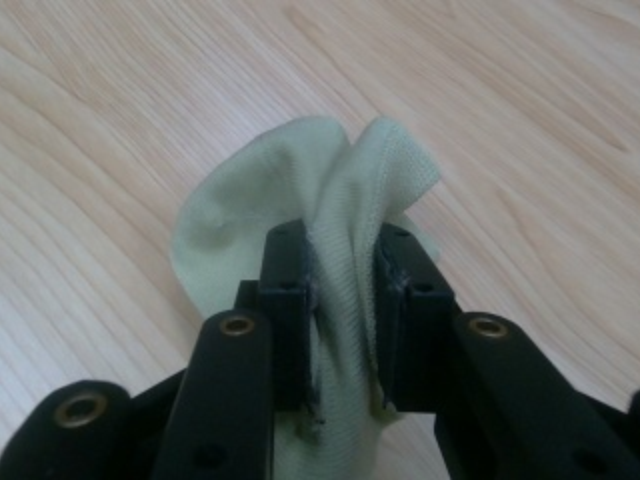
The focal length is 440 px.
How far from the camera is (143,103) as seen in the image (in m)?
0.16

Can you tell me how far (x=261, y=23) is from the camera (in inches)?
7.18

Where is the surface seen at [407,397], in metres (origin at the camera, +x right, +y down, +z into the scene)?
(0.016, 0.028, 0.080)

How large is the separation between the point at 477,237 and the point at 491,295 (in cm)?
2.2

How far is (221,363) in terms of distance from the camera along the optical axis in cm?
6.2

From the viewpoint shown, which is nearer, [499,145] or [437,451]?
[437,451]

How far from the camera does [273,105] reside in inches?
6.65

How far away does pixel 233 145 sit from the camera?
0.16 m

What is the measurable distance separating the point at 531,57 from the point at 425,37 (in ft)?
0.16

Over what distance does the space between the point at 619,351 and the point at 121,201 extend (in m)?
0.18

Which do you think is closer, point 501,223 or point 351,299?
point 351,299

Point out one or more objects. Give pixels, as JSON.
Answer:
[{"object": "pale green sock", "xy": [271, 213]}]

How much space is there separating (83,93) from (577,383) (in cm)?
20.3

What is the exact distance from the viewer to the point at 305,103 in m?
0.17

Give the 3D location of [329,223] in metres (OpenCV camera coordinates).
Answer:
(0.002, -0.004, 0.092)

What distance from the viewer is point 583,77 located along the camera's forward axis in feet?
0.65

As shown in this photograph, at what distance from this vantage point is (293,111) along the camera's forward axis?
169mm

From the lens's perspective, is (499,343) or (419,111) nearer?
(499,343)
